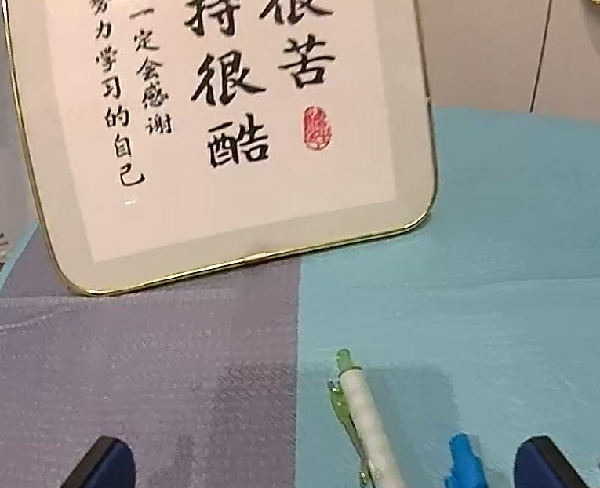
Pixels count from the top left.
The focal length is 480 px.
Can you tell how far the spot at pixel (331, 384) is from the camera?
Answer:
It's roughly 17.8 centimeters from the lens.
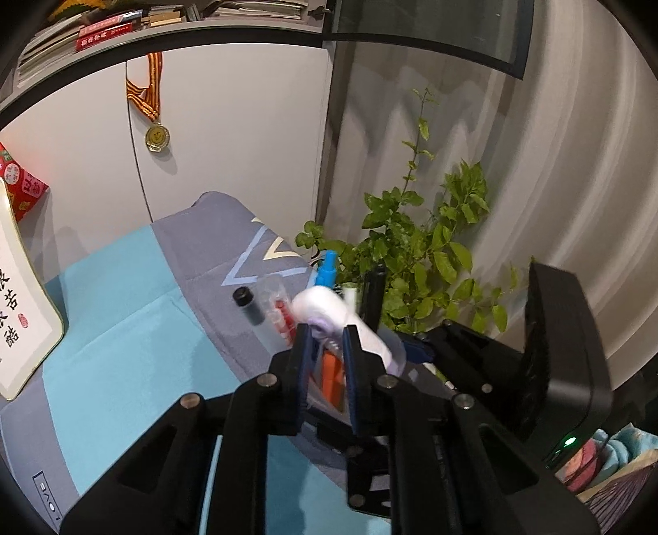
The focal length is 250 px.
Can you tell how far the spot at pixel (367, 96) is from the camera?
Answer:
It's roughly 62.5 centimeters from the lens.
